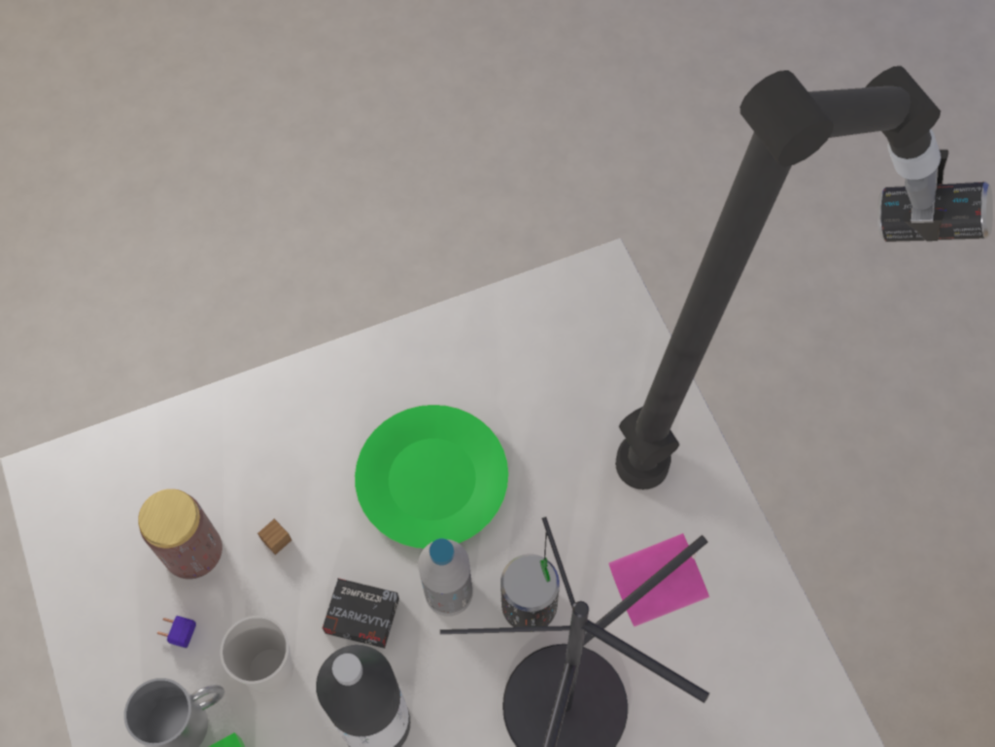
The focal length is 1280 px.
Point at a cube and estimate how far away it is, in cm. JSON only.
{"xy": [274, 536], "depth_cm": 170.9}
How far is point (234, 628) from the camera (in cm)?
157.6
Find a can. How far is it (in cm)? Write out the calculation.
Position in the image: (529, 592)
Edge pixels: (530, 554), (530, 625)
Size in the image = 625 − 554 = 71 px
Actual size ≈ 9.2 cm
Depth = focal length × actual size ÷ size in the image = 1280 × 9.2 ÷ 71 = 165.9 cm
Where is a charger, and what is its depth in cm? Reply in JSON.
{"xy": [180, 631], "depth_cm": 166.4}
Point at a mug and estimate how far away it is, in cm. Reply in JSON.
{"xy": [669, 589], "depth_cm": 141.3}
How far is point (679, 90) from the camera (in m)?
3.056
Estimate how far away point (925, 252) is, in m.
2.852
